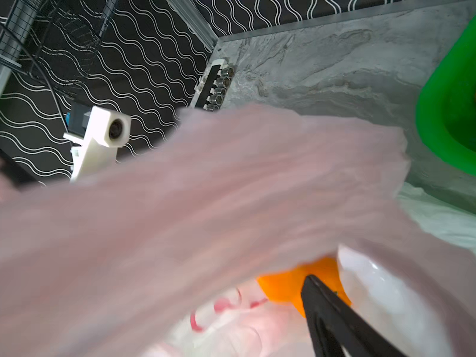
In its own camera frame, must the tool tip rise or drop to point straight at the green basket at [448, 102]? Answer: Up.
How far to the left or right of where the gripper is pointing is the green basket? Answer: Right by 24.1 cm.
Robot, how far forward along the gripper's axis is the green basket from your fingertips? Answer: 15.4 cm.
